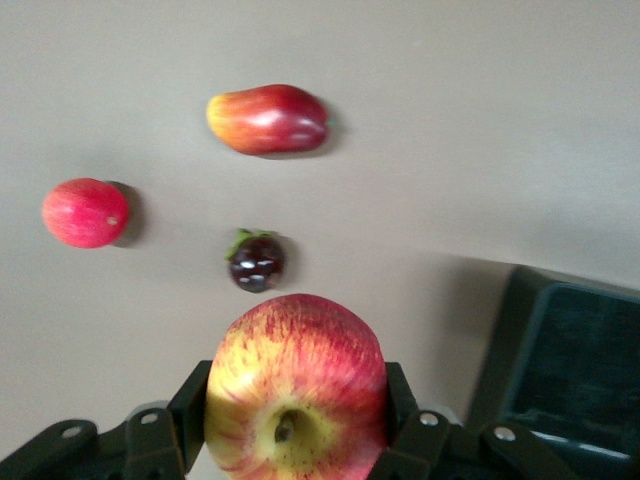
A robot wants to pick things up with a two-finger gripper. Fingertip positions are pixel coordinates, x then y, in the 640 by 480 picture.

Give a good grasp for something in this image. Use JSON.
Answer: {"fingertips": [[267, 77], [271, 165]]}

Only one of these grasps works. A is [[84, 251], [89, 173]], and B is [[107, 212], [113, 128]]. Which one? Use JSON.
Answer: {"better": "A", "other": "finger_hits_object"}

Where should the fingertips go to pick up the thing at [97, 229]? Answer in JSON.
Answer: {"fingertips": [[80, 171], [98, 254]]}

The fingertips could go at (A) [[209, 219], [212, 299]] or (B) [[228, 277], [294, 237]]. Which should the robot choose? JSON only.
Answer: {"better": "B", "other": "misses"}

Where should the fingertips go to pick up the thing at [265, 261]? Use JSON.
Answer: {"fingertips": [[235, 225], [281, 292]]}

